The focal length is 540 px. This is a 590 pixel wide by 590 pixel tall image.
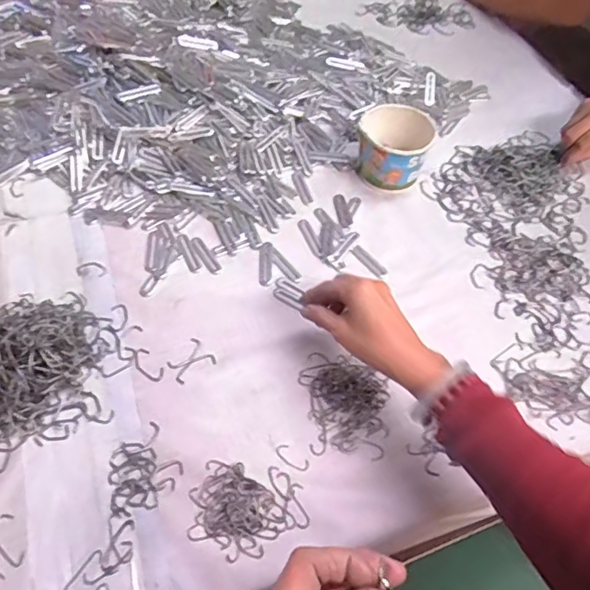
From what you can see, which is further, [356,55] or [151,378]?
[356,55]

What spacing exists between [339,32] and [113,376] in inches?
27.23

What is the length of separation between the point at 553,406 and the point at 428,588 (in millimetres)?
796

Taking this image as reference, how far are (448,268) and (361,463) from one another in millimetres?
262

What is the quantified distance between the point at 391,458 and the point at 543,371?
0.195m

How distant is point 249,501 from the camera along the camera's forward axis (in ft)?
1.517

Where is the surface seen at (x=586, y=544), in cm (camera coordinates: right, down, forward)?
(18.7, 16.0, 34.7)

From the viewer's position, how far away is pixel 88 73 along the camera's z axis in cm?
74.8

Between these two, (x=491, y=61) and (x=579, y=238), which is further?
(x=491, y=61)

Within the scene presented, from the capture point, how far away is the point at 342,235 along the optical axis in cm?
64.8

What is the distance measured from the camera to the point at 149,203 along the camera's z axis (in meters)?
0.654

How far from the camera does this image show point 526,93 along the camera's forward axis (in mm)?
826

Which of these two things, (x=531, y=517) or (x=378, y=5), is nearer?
(x=531, y=517)

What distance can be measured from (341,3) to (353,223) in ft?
1.770

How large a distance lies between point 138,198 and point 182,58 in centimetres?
24.3

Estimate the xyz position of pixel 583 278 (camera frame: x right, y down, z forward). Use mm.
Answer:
(339, -19, 635)

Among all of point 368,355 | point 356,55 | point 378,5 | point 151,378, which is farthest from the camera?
point 378,5

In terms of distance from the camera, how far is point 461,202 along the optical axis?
69.6 centimetres

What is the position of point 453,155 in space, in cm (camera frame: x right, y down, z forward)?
(22.1, -19.4, 75.1)

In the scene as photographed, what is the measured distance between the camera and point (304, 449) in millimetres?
498

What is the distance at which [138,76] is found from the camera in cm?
73.1

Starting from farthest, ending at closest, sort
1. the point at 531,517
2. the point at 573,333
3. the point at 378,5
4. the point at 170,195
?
the point at 378,5 → the point at 170,195 → the point at 573,333 → the point at 531,517

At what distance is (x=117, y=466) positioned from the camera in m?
0.477
